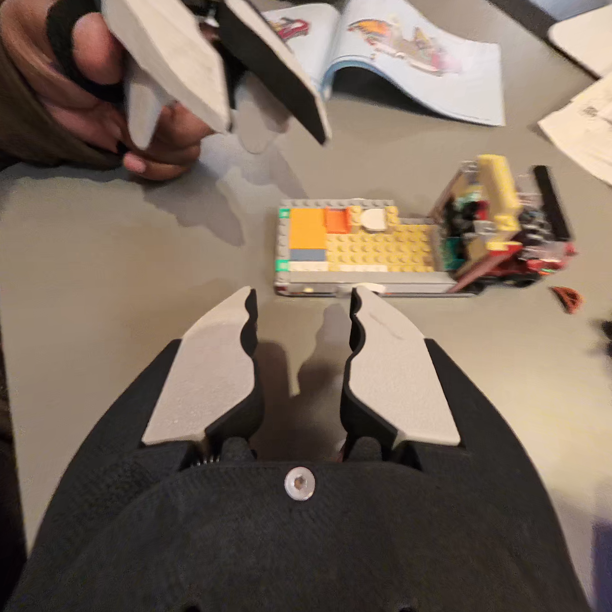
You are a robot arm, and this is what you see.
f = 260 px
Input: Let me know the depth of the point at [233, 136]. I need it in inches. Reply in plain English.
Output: The camera's distance to the point at [233, 136] comes out to 9.3in.
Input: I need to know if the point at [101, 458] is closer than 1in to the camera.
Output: no
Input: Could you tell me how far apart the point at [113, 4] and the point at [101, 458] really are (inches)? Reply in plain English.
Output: Measured point to point, the point at [113, 4] and the point at [101, 458] are 5.5in apart.
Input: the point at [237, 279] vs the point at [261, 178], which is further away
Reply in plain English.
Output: Of the point at [237, 279] and the point at [261, 178], the camera is farther from the point at [261, 178].
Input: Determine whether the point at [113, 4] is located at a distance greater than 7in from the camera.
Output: no
